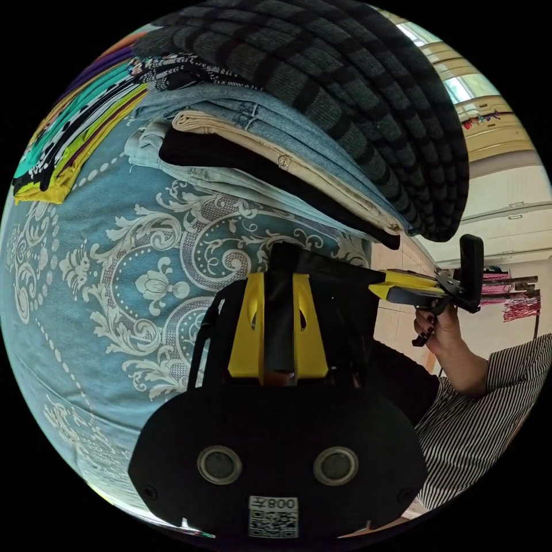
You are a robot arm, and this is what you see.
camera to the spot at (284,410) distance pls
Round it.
4 centimeters
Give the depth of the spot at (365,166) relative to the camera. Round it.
9 centimeters
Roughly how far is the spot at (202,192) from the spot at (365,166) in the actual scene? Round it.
18 centimeters
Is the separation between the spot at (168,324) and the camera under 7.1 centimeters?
No
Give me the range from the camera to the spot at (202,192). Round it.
17 centimeters
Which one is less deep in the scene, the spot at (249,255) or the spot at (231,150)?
The spot at (231,150)
